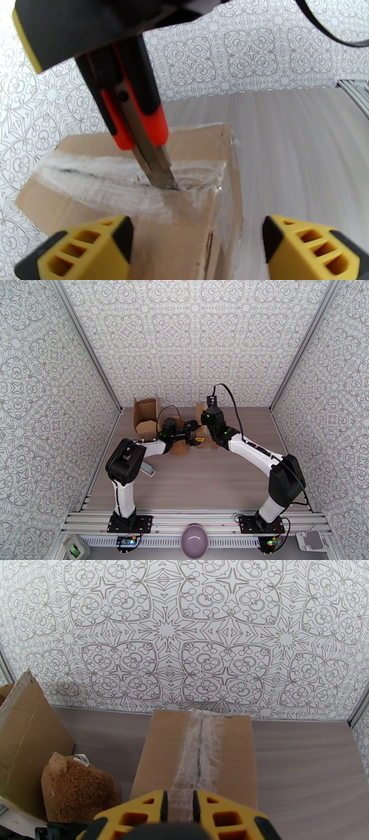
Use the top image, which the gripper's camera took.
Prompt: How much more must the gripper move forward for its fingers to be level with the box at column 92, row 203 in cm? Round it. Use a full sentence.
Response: The forward distance from the fingertips along the tool axis to the box at column 92, row 203 is 3 cm.

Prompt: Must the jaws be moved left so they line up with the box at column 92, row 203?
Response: Yes

